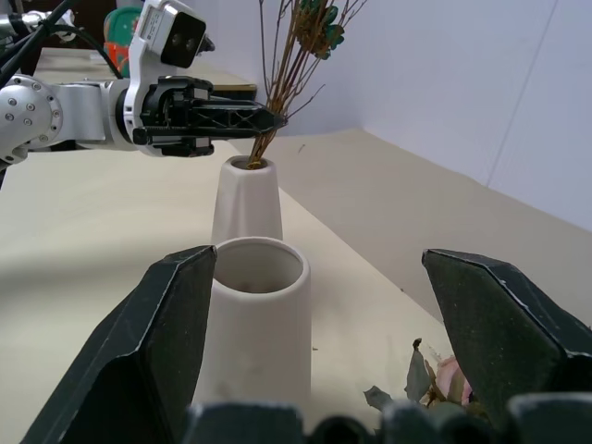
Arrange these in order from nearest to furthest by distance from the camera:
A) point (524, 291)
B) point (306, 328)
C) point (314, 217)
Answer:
point (524, 291) → point (306, 328) → point (314, 217)

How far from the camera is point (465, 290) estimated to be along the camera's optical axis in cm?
8.3

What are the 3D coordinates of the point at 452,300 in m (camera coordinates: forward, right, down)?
(0.089, 0.039, 0.019)

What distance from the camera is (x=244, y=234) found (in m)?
0.304

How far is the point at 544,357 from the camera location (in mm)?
60

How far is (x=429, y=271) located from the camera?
0.341 ft

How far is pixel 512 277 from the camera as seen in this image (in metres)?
0.072

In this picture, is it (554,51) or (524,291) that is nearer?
(524,291)

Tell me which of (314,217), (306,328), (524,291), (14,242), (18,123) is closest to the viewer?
(524,291)

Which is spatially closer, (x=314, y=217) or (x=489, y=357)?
(x=489, y=357)

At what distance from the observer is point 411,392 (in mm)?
246

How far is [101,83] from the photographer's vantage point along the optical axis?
0.301 metres

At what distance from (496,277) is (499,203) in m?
0.678

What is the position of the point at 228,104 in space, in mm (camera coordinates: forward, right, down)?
(282, -49, -92)

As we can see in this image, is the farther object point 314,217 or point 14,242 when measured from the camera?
point 314,217

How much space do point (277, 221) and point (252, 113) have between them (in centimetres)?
9.5

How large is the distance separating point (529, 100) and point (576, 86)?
66 mm

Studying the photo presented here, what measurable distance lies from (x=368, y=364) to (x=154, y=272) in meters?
0.272

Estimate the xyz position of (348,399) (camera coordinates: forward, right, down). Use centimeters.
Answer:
(27.5, 4.3, 13.3)

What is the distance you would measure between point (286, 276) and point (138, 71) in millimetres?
200

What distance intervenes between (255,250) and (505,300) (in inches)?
6.31

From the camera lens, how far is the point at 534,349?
62mm

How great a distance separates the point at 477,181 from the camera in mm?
711
